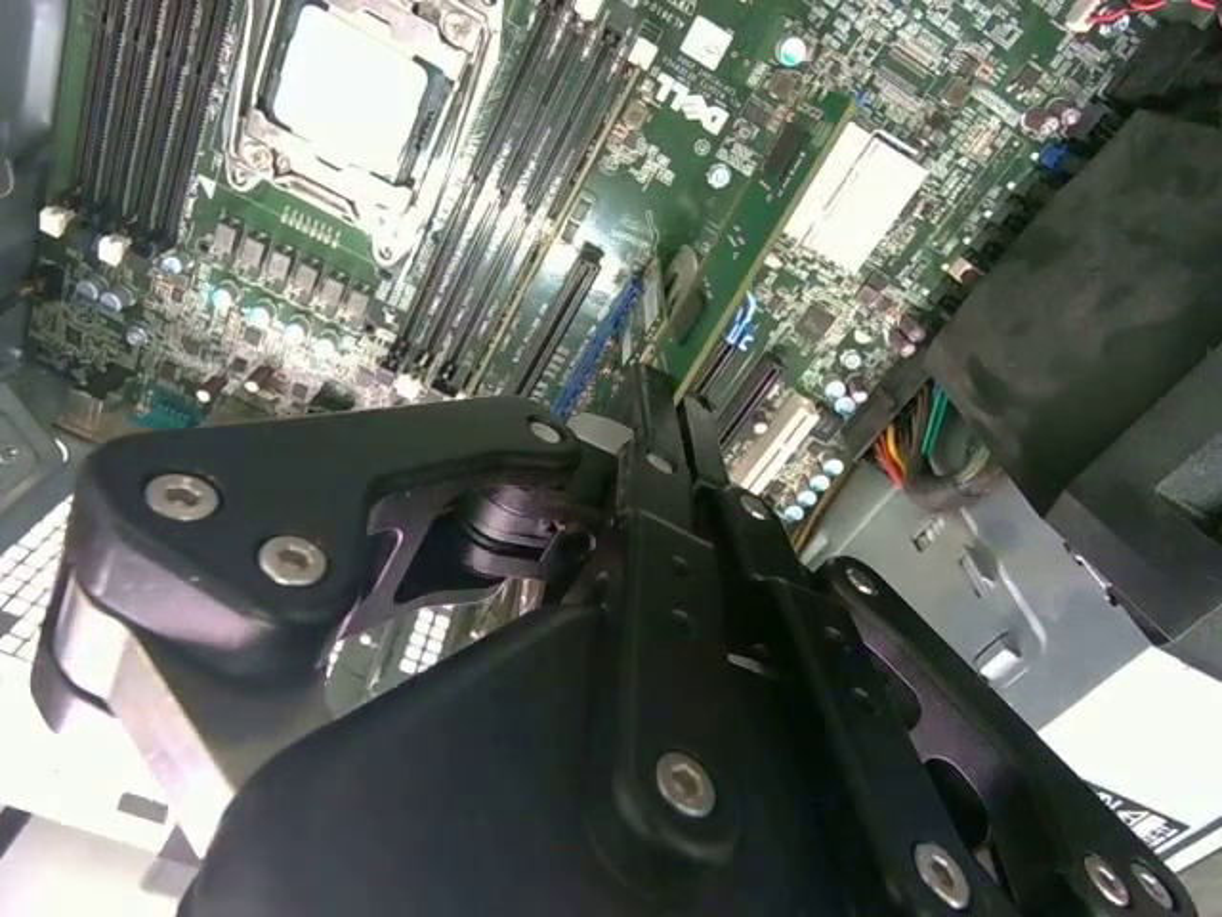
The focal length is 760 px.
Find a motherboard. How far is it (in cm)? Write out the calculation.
Pixel: (340, 205)
Endpoints: (39, 260), (978, 260)
Size in the image = 978 - 39 = 939 px
Physical size ≈ 35.4 cm
Distance = focal length * physical size / size in the image = 760 * 35.4 / 939 = 28.7 cm
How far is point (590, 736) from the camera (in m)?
0.07
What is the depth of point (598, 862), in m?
0.06
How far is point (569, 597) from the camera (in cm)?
10.6
